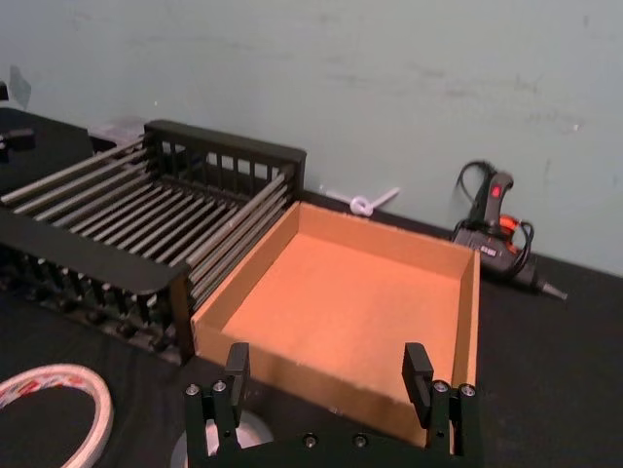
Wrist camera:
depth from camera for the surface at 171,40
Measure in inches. 20.9 in
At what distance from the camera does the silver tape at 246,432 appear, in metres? 0.231 m
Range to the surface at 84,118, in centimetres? 69.5 cm
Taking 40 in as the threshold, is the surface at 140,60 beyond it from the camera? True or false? False
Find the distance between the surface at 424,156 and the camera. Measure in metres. 0.458 m
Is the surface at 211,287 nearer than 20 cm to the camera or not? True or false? False
